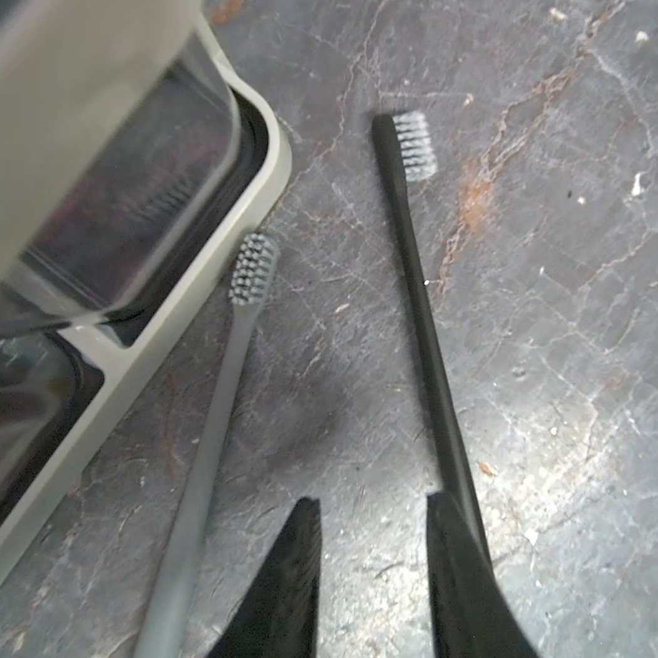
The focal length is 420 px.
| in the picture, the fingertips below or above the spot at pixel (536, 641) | Above. |
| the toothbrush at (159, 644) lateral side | Left. |
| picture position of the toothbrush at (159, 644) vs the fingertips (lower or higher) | Lower. |
